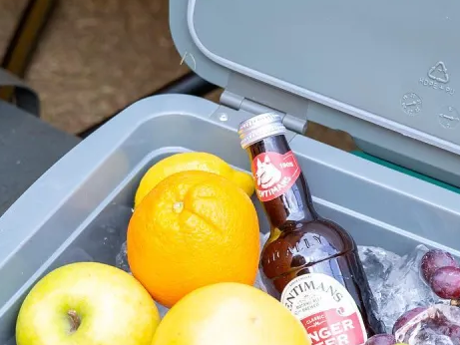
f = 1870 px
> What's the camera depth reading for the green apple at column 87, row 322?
111.8 cm
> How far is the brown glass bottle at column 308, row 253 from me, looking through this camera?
118.4 cm
